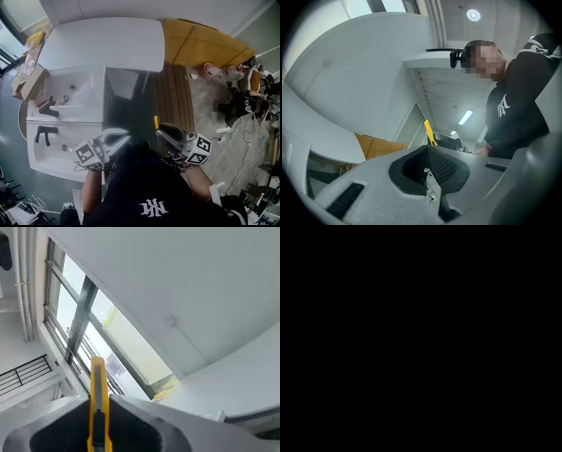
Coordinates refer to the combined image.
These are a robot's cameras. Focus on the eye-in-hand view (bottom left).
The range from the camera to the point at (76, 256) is 1.7 m.
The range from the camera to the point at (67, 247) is 1.7 m.
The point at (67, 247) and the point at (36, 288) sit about 2.1 m from each other.
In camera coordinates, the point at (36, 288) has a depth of 2.9 m.
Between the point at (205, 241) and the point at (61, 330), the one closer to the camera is the point at (205, 241).
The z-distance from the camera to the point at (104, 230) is 1.3 m.
